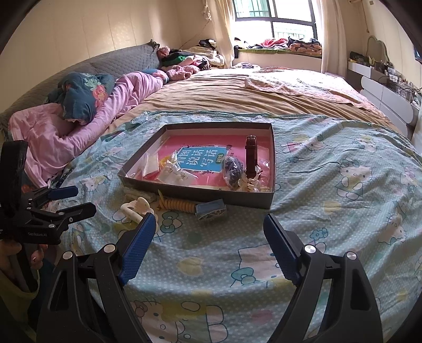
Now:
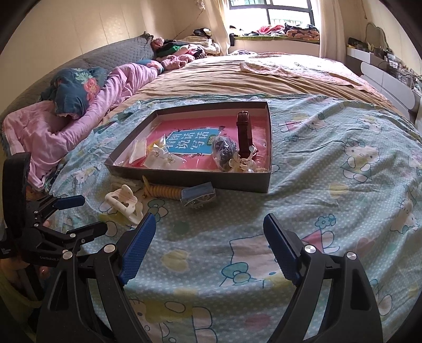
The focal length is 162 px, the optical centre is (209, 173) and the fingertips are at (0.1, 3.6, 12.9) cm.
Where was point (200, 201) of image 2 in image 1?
[212, 215]
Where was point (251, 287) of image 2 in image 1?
[257, 287]
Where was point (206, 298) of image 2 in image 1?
[220, 297]
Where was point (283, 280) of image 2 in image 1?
[283, 281]
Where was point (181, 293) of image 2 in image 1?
[197, 294]
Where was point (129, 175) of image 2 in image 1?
[143, 188]
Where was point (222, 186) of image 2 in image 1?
[231, 202]
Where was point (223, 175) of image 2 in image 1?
[232, 193]
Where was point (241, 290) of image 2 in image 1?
[249, 289]
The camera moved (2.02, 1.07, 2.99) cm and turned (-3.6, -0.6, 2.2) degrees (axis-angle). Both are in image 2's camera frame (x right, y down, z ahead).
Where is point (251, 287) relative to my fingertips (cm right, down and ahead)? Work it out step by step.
In image 1: (257, 287)
Lens distortion: too large to triangulate
Depth ~ 11.3 cm
Right of the camera ~ 3.7 cm
Down from the camera ~ 10.0 cm
Offset = (right, down, depth) - fingertips = (3.7, 10.0, 11.3) - (0.1, 3.6, 12.9) = (3.6, 6.4, -1.6) cm
Between the fingers? no
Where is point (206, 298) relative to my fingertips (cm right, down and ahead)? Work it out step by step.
In image 1: (220, 297)
Lens distortion: too large to triangulate
Depth ~ 11.5 cm
Right of the camera ~ -0.2 cm
Down from the camera ~ 11.3 cm
Offset = (right, down, depth) - fingertips = (-0.2, 11.3, 11.5) - (0.1, 3.6, 12.9) = (-0.3, 7.7, -1.4) cm
Between the fingers? no
